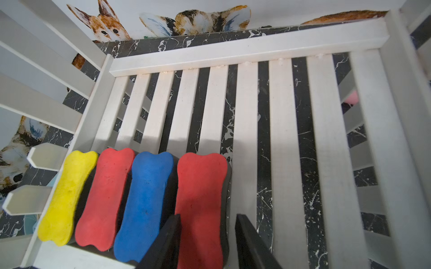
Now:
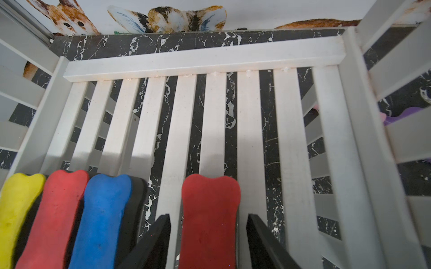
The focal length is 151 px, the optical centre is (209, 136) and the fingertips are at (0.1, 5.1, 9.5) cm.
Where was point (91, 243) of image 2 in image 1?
[139, 209]
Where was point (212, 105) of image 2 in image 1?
[244, 93]
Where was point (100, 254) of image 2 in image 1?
[146, 219]
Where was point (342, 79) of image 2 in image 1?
[384, 62]
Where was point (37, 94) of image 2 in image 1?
[90, 85]
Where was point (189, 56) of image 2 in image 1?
[222, 47]
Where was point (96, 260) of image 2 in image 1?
[144, 223]
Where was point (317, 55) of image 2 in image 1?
[355, 38]
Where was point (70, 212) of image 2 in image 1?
[120, 183]
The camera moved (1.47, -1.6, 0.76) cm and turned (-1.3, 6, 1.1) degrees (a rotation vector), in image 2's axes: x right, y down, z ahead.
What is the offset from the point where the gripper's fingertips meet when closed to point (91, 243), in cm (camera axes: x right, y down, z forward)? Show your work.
Same point in image 1: (139, 209)
Lens distortion: small
With the camera's turn undone = (139, 209) rotated by (1.3, -6, -1.1) degrees = (121, 210)
Shift in y = 210 - 243 = -33 px
Pixels from centre = 210 - 136 = 74 px
Depth = (focal length × move down - pixels from centre × move ahead) / shift = (151 × (-1.6) - 74 × 0.76) / (-33) = (-241.6 - 56.24) / (-33) = -297.84 / (-33) = 9.0 cm
Right of the camera ≈ -7.0 cm
Down from the camera ≈ 6.0 cm
Offset = (right, down, depth) - fingertips = (-7.0, 6.0, 9.0) - (0.1, 5.1, 9.5) = (-7.1, 0.9, -0.5) cm
Between the fingers? no
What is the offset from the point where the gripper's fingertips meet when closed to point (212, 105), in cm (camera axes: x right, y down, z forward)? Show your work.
Same point in image 1: (244, 93)
Lens distortion: small
With the camera's turn undone = (244, 93) rotated by (1.3, -6, -1.1) degrees = (227, 90)
Shift in x = 227 - 212 = 15 px
Pixels from centre = 227 - 209 = 18 px
Depth = (focal length × move right - pixels from centre × move ahead) / shift = (151 × 1.47 - 18 × 0.76) / 15 = (221.97 - 13.68) / 15 = 208.29 / 15 = 13.9 cm
Right of the camera ≈ 0.3 cm
Down from the camera ≈ -2.6 cm
Offset = (right, down, depth) - fingertips = (0.3, -2.6, 13.9) - (0.1, 5.1, 9.5) = (0.2, -7.7, 4.4) cm
Between the fingers? no
